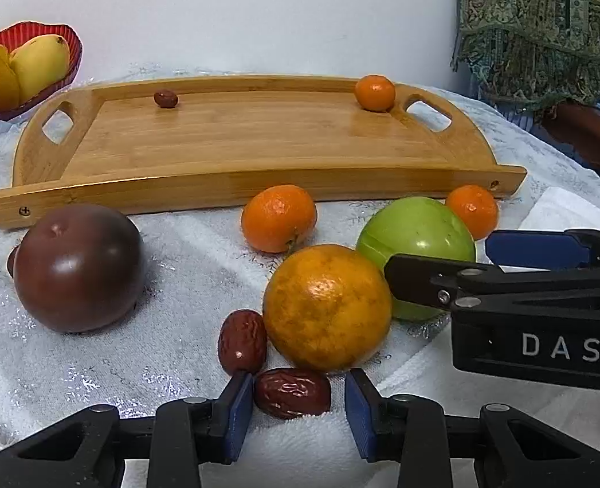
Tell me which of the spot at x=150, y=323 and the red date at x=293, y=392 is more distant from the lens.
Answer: the spot at x=150, y=323
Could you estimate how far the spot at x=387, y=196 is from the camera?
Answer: 284 mm
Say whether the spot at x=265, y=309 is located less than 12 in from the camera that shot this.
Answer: yes
